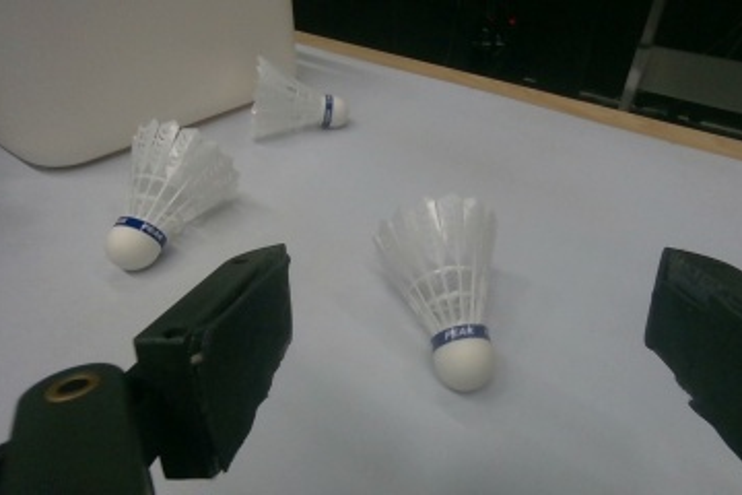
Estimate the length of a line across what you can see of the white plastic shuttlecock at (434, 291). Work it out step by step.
Actual size ≈ 7.0 cm
Edges: (434, 359), (436, 200)
Size in pixels = sqrt((436 - 434)^2 + (359 - 200)^2) = 159 px
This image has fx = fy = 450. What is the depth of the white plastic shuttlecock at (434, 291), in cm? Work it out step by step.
Distance from the camera = focal length * actual size / size in pixels = 450 * 7.0 / 159 = 19.8 cm
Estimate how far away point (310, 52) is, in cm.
55.2
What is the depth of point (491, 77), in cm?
189.8
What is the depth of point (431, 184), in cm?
33.0
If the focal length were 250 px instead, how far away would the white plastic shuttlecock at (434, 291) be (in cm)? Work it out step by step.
Distance from the camera = focal length * actual size / size in pixels = 250 * 7.0 / 159 = 11.0 cm
